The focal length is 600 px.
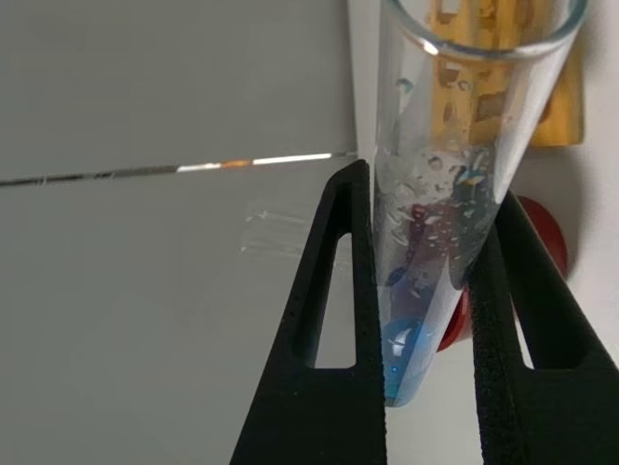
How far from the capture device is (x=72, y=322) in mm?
415

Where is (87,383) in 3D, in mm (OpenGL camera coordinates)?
(-149, -101, -423)

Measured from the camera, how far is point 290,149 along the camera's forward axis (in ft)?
1.622

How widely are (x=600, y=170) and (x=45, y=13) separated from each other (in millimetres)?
352

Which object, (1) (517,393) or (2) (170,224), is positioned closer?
(1) (517,393)

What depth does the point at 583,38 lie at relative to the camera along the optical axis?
0.309 metres

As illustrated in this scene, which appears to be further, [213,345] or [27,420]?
[213,345]

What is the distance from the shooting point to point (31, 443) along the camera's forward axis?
1.336ft

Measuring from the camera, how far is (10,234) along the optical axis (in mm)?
391

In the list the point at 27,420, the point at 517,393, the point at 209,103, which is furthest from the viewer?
the point at 209,103

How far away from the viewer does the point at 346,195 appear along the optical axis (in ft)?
0.401

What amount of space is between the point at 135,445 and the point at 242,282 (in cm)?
13.7

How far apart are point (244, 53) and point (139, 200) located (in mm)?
139

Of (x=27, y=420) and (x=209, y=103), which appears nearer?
(x=27, y=420)

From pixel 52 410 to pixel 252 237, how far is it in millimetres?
180

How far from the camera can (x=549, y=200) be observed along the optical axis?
346 millimetres

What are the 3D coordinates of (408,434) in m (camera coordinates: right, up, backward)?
(0.085, -0.171, -0.510)

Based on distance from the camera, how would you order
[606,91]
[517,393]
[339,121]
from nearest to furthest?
1. [517,393]
2. [606,91]
3. [339,121]

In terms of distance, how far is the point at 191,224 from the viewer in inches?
17.81

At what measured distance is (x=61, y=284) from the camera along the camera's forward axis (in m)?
0.409

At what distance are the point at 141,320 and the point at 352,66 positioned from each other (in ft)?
0.867

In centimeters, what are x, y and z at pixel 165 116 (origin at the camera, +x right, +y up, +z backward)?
(-10.2, 8.3, -43.5)

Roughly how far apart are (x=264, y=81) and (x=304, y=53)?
0.153 ft
